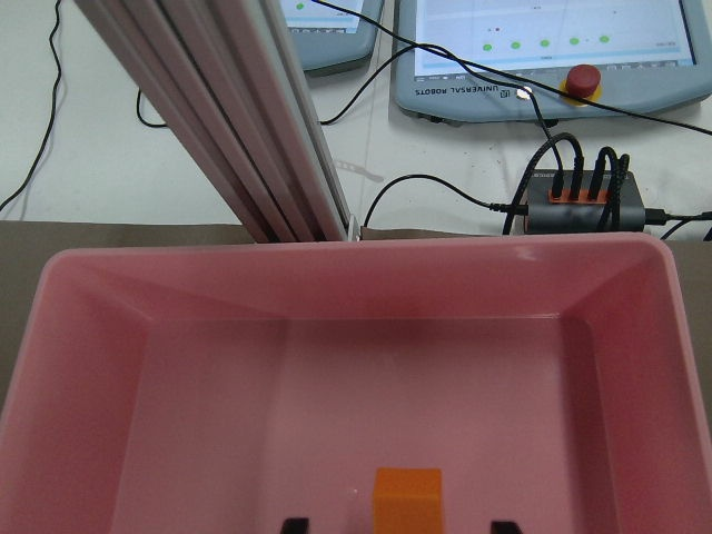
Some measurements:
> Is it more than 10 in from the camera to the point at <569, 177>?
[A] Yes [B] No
[A]
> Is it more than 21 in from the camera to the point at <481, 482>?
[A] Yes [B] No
[B]
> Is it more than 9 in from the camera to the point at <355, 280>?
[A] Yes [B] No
[A]
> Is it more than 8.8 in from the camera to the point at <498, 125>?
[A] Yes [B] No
[A]
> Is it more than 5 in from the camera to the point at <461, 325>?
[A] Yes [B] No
[A]
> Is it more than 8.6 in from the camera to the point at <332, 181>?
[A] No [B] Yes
[B]
